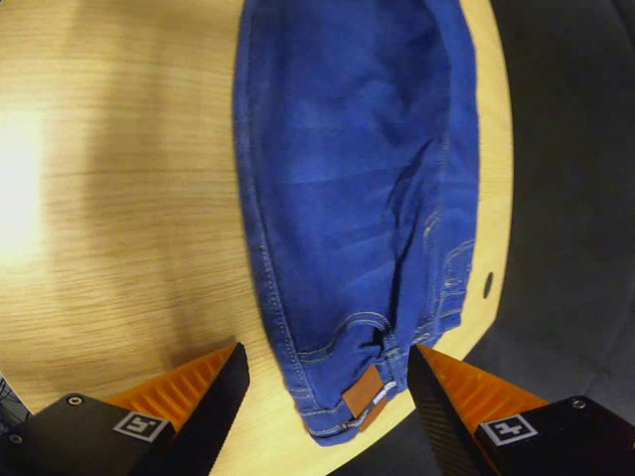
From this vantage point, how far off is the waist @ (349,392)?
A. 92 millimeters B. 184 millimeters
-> B. 184 millimeters
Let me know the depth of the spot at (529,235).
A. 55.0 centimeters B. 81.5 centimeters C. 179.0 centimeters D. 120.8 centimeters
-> A. 55.0 centimeters
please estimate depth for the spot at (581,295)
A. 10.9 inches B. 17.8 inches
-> B. 17.8 inches
